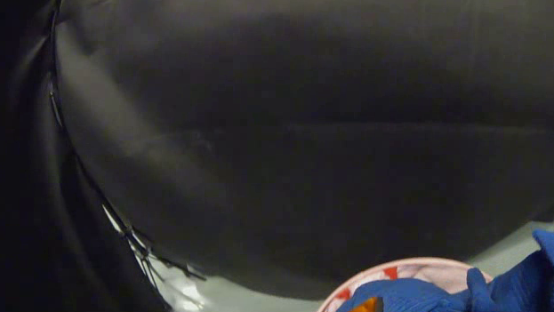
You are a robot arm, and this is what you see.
Estimate how far from the lens point (293, 197) is. Give it in cm. Answer: Roughly 58.6 cm.
Estimate how far from the lens point (190, 298) is. Give it in cm. Answer: Roughly 97.2 cm.
Estimate how far from the lens point (295, 212) is. Give it in cm. Answer: Roughly 60.9 cm.
Estimate how far from the lens point (505, 9) is. Give it in cm. Answer: Roughly 29.0 cm.
Estimate how far from the lens point (263, 222) is. Give it in cm. Answer: Roughly 64.1 cm.
Estimate how far from the lens point (212, 267) is. Give it in cm. Answer: Roughly 80.9 cm.
